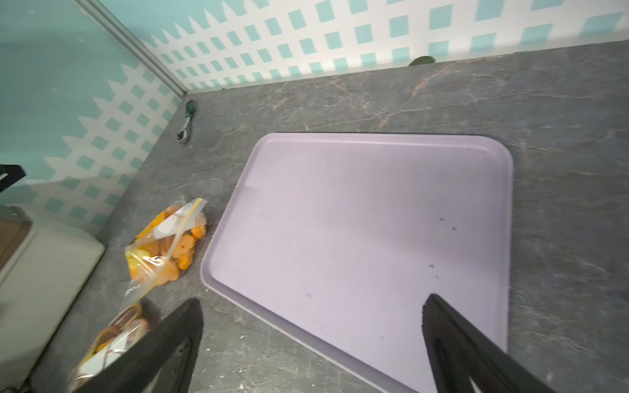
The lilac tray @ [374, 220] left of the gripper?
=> No.
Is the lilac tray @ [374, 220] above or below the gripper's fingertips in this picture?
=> Above.
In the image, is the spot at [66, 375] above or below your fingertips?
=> Below.
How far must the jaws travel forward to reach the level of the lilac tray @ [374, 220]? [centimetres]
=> 17.7 centimetres.
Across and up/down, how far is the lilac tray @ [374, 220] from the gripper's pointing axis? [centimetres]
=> Right by 8.3 centimetres, down by 7.2 centimetres.
